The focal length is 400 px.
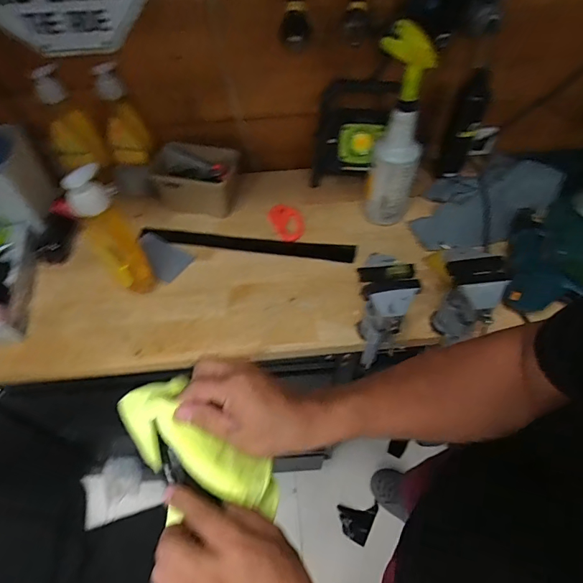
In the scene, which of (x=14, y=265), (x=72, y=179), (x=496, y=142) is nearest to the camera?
(x=72, y=179)

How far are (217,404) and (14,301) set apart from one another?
501 mm

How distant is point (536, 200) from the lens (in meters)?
0.793

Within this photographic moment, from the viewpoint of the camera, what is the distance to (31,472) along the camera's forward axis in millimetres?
1160

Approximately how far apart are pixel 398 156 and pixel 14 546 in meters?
1.368

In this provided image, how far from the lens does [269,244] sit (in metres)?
0.769

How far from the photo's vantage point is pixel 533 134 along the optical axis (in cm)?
89.2

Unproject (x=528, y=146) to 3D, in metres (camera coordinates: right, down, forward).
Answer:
(0.547, -0.335, 0.923)

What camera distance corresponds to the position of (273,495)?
37.0 centimetres

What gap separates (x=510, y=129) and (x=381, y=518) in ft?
3.608

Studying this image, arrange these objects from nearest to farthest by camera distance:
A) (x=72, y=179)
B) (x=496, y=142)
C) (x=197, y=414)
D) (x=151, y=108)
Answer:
(x=197, y=414)
(x=72, y=179)
(x=151, y=108)
(x=496, y=142)

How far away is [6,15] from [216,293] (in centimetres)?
57.2

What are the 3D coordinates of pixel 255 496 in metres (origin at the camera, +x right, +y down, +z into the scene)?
(-0.031, 0.174, 0.340)

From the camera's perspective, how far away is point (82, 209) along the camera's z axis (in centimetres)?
55.3

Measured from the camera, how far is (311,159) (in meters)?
0.930

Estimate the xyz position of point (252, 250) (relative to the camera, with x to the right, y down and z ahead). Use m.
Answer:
(-0.075, -0.079, 0.764)

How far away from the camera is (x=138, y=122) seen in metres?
0.812

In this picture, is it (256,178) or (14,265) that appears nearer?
(14,265)

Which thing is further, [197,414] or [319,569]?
[319,569]

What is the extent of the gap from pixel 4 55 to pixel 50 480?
110.4cm

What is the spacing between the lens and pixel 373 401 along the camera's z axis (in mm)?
359

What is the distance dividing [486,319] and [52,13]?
33.08 inches
